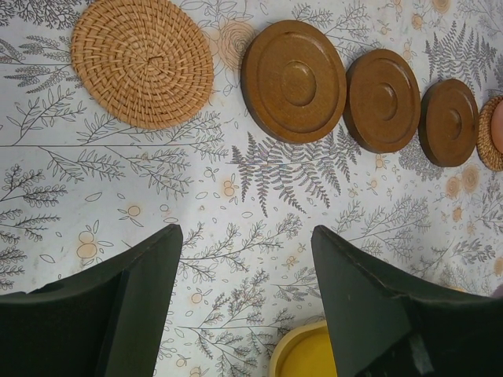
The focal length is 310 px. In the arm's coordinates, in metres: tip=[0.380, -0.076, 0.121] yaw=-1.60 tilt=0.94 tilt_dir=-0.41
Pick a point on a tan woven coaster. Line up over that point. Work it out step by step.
Tan woven coaster: pixel (142, 59)
Where the gripper would land: (186, 212)
Gap right in the image ≈ -0.034 m
Gap up in the image ≈ 0.113 m
Image right, in the arm's axes = (cos(yaw), sin(yaw)) = (cos(-1.60), sin(-1.60)) = (-0.029, -1.000)
Image up, in the arm's axes = (-sin(yaw), cos(yaw)) = (1.000, -0.029)
Move = gap right × image right + gap up × image up = -0.034 × (-0.029, -1.000) + 0.113 × (1.000, -0.029) = (0.114, 0.031) m
New position = tip + move = (0.380, -0.076) + (0.114, 0.031) = (0.494, -0.045) m
Length of the move = √(0.114² + 0.031²) = 0.118 m
Lined up already (within 0.02 m)? 0.118 ≥ 0.02, so no
